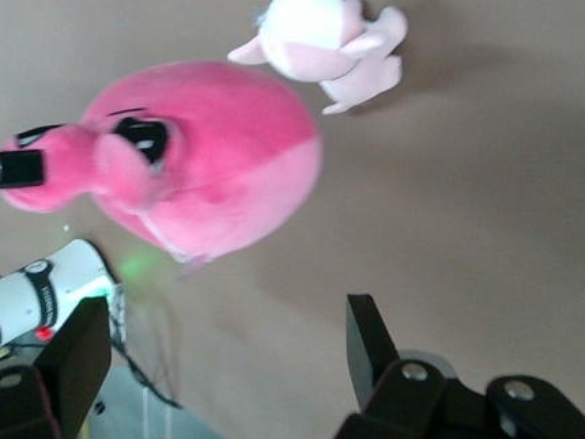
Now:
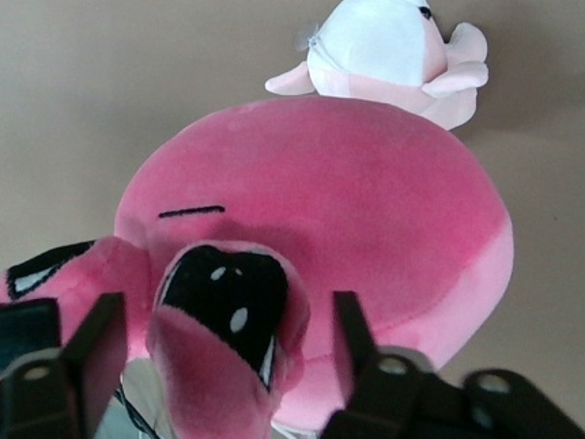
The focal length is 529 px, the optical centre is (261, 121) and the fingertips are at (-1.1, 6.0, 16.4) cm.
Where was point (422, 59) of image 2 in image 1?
[340, 28]
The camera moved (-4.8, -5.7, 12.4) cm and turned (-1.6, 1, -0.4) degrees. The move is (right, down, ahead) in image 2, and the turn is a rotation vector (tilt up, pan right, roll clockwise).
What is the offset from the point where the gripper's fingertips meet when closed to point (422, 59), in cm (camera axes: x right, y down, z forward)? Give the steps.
In image 1: (340, 28)
Lens distortion: small
Corrected for the turn = (340, 28) rotated by (1.6, -1, 0.4) degrees = (332, 13)
Parallax in x = 332 - 422 = -90 px
Pixels from centre = 332 - 261 = 71 px
Depth = (focal length × move right - pixels from centre × move ahead) / parallax = (529 × (-4.8) - 71 × 12.4) / (-90) = (-2539.2 - 880.4) / (-90) = -3419.6 / (-90) = 38.0 cm
Right of the camera = (x - centre x) × depth / focal length = (422 - 261) × 38.0 / 529 = 11.6 cm
Down from the camera = (y - centre y) × depth / focal length = (59 - 121) × 38.0 / 529 = -4.5 cm
From the fingertips = (right, down, depth) - fingertips = (11.6, -4.5, 38.0) - (-1.1, 6.0, 16.4) = (12.7, -10.5, 21.6) cm
If I closed now, would that point be between the fingertips? no
